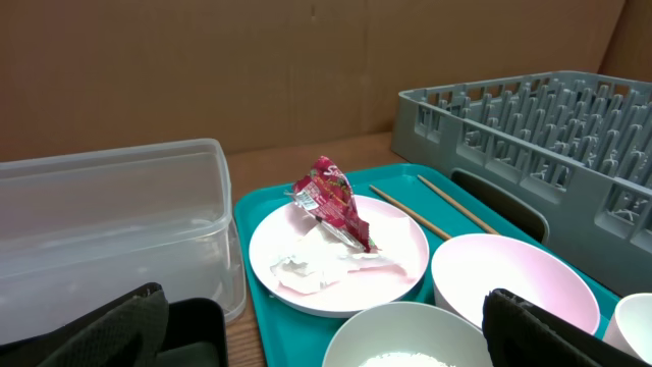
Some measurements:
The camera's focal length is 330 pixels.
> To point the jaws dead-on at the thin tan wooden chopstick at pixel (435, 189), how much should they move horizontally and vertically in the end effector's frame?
Right: 15.6 cm; down: 14.4 cm
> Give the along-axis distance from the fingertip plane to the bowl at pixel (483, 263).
17.5 cm
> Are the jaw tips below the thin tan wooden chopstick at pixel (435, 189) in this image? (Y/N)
Y
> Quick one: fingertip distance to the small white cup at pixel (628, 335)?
21.4 cm
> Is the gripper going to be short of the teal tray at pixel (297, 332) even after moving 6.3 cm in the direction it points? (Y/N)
Y
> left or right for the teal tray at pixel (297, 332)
Left
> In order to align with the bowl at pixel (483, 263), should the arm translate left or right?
Right
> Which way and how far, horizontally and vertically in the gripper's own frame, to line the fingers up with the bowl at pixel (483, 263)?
Right: 14.7 cm; down: 13.1 cm
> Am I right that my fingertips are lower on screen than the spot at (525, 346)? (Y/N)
N
